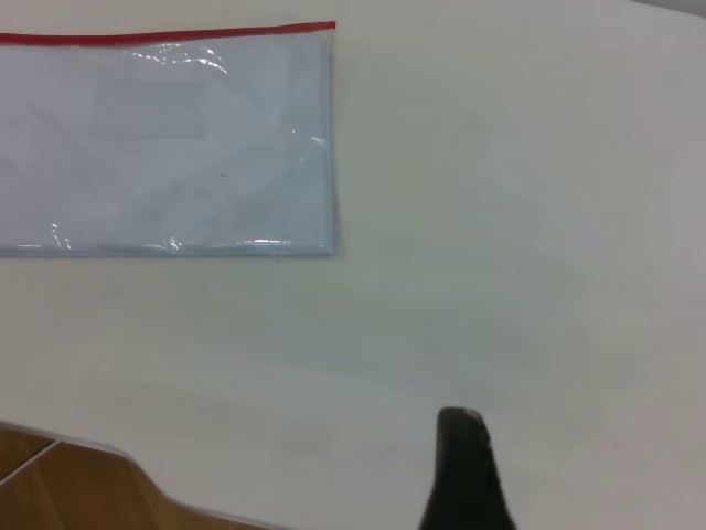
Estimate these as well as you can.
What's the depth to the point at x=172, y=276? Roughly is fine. 0.51 m
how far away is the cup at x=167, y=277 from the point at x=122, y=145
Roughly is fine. not in view
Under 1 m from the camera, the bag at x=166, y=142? yes
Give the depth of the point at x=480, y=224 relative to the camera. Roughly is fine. 0.55 m
